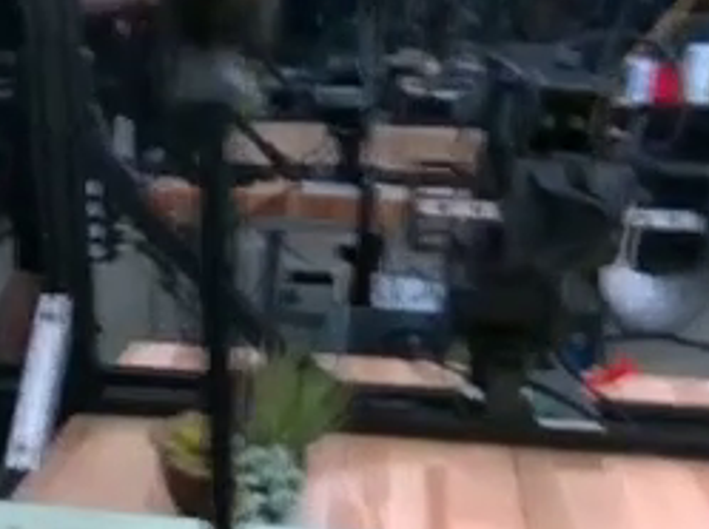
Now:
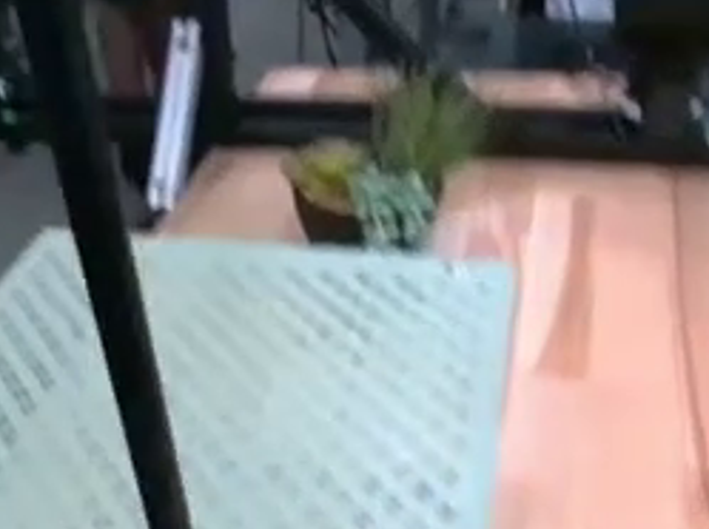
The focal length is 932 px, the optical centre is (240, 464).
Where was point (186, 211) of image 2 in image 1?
[49, 473]
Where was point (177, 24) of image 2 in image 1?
[44, 298]
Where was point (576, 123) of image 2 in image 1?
[420, 403]
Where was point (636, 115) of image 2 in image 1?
[477, 395]
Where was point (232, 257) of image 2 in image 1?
[104, 523]
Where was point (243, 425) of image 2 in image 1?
out of view
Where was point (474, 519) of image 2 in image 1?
out of view
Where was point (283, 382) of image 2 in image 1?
out of view
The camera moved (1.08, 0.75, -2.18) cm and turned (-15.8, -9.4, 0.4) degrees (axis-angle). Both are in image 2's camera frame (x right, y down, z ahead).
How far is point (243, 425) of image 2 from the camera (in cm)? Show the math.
Same point in image 1: out of view, so can't triangulate
Depth ≈ 32.2 cm
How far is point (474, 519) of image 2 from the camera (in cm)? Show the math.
Same point in image 1: out of view, so can't triangulate
Depth ≈ 28.0 cm
